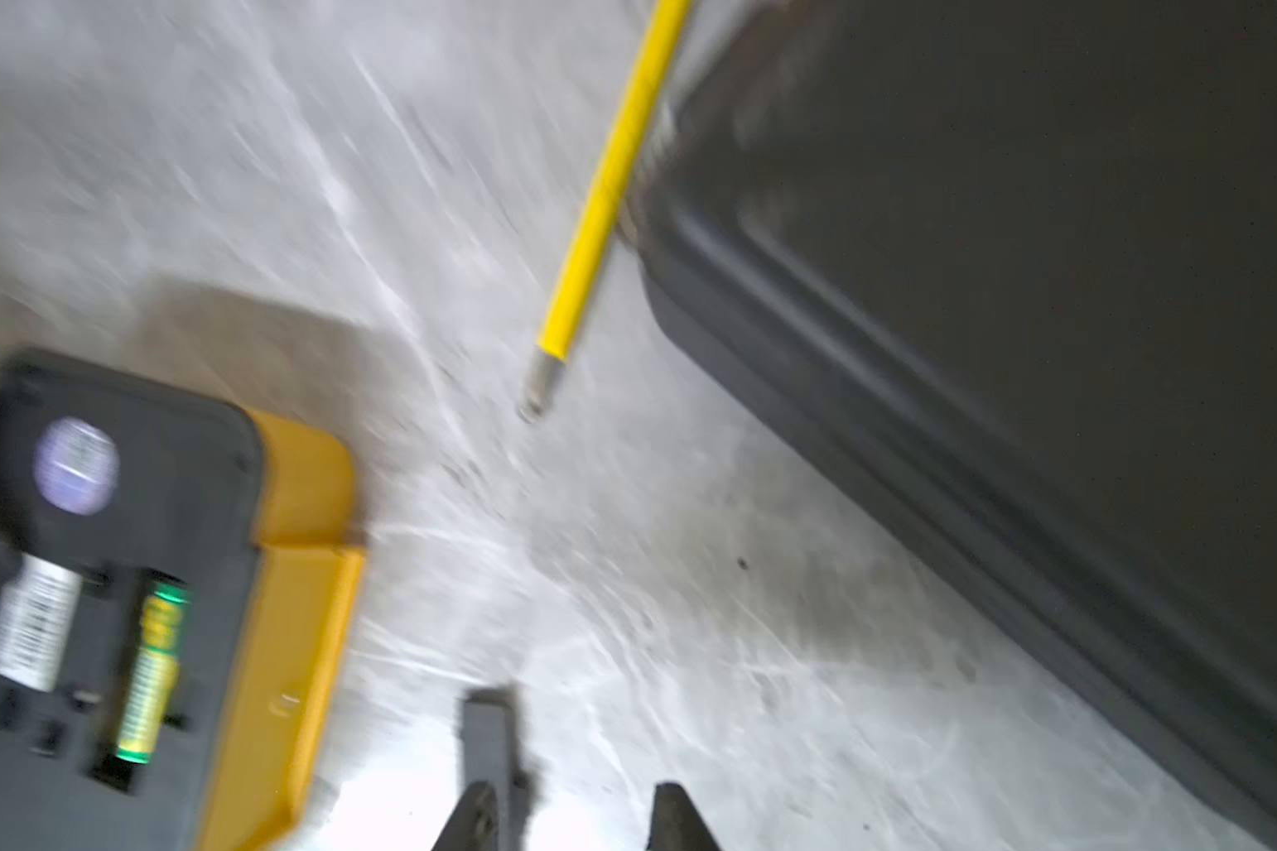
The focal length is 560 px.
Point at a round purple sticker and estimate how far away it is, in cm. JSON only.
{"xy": [77, 457], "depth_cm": 15.6}
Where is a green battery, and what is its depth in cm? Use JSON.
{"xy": [154, 674], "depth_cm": 14.9}
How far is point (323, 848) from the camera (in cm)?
17.6
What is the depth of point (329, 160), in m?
0.187
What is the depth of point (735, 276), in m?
0.102
